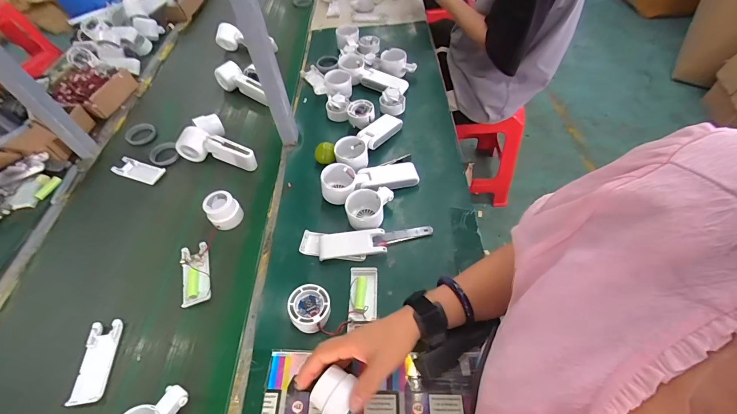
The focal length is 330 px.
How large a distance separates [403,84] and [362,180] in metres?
0.296

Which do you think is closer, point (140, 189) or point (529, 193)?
point (140, 189)

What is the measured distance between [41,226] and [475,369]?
2.513ft

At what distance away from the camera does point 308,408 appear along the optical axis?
1.316 ft

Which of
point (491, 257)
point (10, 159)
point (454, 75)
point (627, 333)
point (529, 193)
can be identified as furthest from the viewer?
point (529, 193)

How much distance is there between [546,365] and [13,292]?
2.495 ft

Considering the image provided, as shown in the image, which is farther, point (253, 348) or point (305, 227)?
point (305, 227)

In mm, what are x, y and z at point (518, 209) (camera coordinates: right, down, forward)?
(627, 10, 1375)

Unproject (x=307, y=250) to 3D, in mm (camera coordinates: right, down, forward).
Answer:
(-97, 70, 525)

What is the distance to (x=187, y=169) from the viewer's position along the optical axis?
0.675 metres

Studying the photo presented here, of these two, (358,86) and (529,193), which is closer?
(358,86)

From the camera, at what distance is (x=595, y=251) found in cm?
23.6

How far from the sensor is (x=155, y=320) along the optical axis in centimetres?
48.5

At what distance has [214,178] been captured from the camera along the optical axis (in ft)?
2.165

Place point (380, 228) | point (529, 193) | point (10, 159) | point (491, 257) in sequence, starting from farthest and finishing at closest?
point (529, 193), point (10, 159), point (380, 228), point (491, 257)

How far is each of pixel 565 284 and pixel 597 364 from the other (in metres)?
0.057

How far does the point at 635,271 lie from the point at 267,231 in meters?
0.488

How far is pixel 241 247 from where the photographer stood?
56.7 centimetres

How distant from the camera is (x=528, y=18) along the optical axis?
0.764m

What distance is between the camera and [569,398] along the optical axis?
9.07 inches

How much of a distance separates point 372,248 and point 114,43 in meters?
0.947

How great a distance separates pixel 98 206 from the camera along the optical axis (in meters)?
0.623

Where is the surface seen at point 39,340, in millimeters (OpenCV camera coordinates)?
(-500, 202, 500)
